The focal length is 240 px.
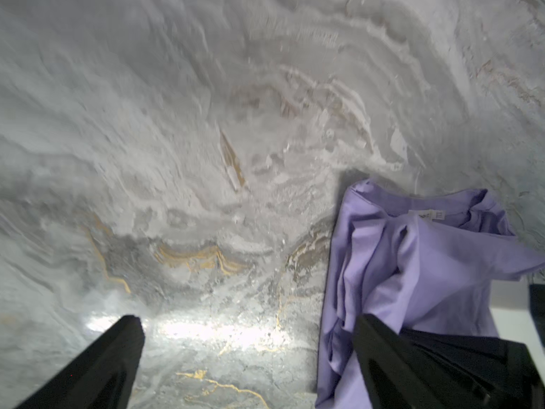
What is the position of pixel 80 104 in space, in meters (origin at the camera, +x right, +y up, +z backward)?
(-0.136, 0.066, -0.154)

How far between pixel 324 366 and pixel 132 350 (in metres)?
0.231

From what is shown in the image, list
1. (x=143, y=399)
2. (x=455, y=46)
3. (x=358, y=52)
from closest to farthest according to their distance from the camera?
(x=143, y=399) → (x=358, y=52) → (x=455, y=46)

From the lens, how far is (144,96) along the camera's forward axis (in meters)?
0.169

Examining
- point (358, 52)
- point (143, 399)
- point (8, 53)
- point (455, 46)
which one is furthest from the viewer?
point (455, 46)

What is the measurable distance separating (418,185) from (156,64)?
0.290 meters

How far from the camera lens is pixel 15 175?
14.4 centimetres

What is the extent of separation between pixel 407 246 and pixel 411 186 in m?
0.083

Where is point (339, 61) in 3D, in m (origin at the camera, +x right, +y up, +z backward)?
(0.063, 0.127, -0.230)

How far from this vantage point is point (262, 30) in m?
0.197

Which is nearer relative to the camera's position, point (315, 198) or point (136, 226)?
point (136, 226)

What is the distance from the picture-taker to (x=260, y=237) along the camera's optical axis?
0.721 feet

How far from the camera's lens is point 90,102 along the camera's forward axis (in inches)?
6.14

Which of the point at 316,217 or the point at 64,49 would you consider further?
the point at 316,217

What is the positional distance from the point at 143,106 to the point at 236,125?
0.239 ft

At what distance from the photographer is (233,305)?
0.218 m

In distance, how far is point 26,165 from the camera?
14.6 cm

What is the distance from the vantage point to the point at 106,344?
69 mm

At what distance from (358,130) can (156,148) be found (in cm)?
19.3

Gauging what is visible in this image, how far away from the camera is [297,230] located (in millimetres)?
234

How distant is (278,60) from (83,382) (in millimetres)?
225

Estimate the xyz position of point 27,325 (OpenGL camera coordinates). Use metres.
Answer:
(-0.177, -0.082, -0.158)

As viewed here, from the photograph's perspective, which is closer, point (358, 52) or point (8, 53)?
point (8, 53)
